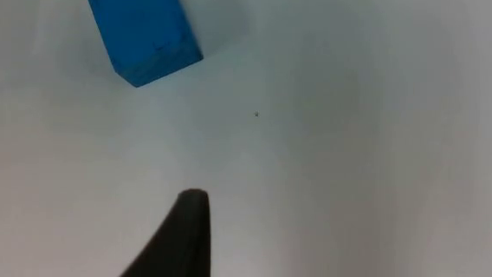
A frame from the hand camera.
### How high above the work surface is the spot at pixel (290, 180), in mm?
Approximately 0 millimeters

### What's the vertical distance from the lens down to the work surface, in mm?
Approximately 330 millimeters

